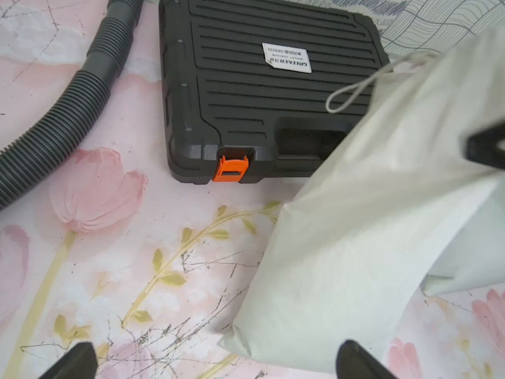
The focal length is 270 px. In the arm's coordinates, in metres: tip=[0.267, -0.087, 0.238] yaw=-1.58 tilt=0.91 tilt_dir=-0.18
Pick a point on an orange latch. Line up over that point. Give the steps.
Orange latch: at (232, 168)
Where the gripper would land: (173, 341)
Error right in the picture ≈ 0.054 m
Error up in the picture ≈ 0.175 m
Picture right, in the arm's axes = (cos(yaw), sin(yaw)) = (cos(-1.58), sin(-1.58)) = (-0.009, -1.000)
Picture up, in the arm's axes = (-sin(yaw), cos(yaw)) = (1.000, -0.009)
Move = error right × picture right + error up × picture up = 0.054 × (-0.009, -1.000) + 0.175 × (1.000, -0.009) = (0.175, -0.056) m
New position = tip + move = (0.267, -0.087) + (0.175, -0.056) = (0.442, -0.143) m
Distance to move = √(0.175² + (-0.056)²) = 0.184 m
Already lined up (within 0.02 m)? 0.184 ≥ 0.02, so no
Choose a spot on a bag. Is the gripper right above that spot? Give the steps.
Bag: at (369, 226)
Where the gripper would land: (173, 341)
Error right in the picture ≈ 0.134 m
Error up in the picture ≈ 0.078 m
Picture right, in the arm's axes = (cos(yaw), sin(yaw)) = (cos(-1.58), sin(-1.58)) = (-0.009, -1.000)
Picture up, in the arm's axes = (-sin(yaw), cos(yaw)) = (1.000, -0.009)
Move = error right × picture right + error up × picture up = 0.134 × (-0.009, -1.000) + 0.078 × (1.000, -0.009) = (0.077, -0.135) m
New position = tip + move = (0.267, -0.087) + (0.077, -0.135) = (0.344, -0.222) m
Distance to move = √(0.077² + (-0.135)²) = 0.155 m
Lined up (within 0.02 m)? 0.155 ≥ 0.02, so no
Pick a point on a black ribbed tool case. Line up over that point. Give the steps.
Black ribbed tool case: at (250, 126)
Where the gripper would land: (173, 341)
Error right in the picture ≈ 0.071 m
Error up in the picture ≈ 0.218 m
Picture right, in the arm's axes = (cos(yaw), sin(yaw)) = (cos(-1.58), sin(-1.58)) = (-0.009, -1.000)
Picture up, in the arm's axes = (-sin(yaw), cos(yaw)) = (1.000, -0.009)
Move = error right × picture right + error up × picture up = 0.071 × (-0.009, -1.000) + 0.218 × (1.000, -0.009) = (0.217, -0.073) m
New position = tip + move = (0.267, -0.087) + (0.217, -0.073) = (0.484, -0.160) m
Distance to move = √(0.217² + (-0.073)²) = 0.229 m
Already lined up (within 0.02 m)? 0.229 ≥ 0.02, so no
